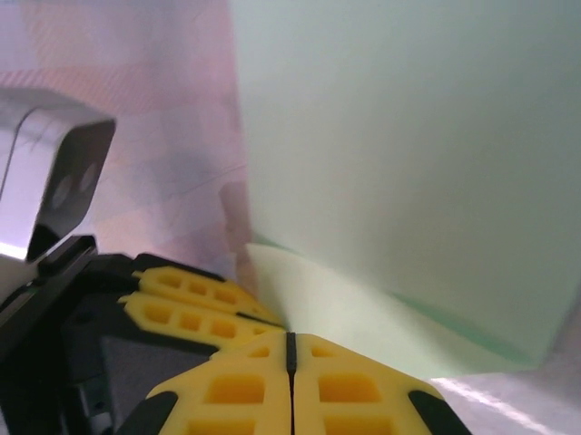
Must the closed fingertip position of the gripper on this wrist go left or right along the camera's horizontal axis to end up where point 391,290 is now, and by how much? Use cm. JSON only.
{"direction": "right", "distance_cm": 2.8}

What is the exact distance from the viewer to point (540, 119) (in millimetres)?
62

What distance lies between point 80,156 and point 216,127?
0.048 m

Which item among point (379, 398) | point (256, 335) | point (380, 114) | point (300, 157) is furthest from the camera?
point (256, 335)

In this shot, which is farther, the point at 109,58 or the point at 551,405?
the point at 109,58

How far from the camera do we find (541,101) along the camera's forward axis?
6.1 centimetres

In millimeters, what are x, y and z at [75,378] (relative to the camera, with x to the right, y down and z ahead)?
(-66, 50, 111)

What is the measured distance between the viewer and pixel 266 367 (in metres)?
0.072

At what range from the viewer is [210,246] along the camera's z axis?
170 millimetres

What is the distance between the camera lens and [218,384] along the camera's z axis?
2.73 inches

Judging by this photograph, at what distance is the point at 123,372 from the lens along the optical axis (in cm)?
10.8

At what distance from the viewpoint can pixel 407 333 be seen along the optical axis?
10.1 cm

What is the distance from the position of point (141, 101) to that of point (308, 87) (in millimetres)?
109

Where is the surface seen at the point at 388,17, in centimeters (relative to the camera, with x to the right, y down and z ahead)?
(2.2, -4.3, 7.5)

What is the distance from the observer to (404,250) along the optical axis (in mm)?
92

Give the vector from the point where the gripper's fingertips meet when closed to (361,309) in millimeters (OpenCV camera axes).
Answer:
(22, -7, 18)

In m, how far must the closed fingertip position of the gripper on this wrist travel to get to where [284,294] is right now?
0.047

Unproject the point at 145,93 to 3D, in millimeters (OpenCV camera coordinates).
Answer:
(-66, -58, 165)

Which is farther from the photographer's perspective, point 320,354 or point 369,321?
point 369,321

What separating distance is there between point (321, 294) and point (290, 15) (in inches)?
3.37

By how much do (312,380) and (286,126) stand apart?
0.071 meters

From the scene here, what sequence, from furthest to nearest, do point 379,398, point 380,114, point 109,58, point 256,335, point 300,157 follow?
point 109,58 > point 256,335 > point 300,157 > point 380,114 > point 379,398

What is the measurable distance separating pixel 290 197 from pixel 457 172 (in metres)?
0.054

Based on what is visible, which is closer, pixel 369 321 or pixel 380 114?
pixel 380 114

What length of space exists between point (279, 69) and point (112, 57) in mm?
121

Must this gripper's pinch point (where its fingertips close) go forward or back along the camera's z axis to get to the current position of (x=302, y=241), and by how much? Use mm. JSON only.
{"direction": "forward", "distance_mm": 27}

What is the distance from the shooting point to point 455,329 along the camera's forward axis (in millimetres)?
89
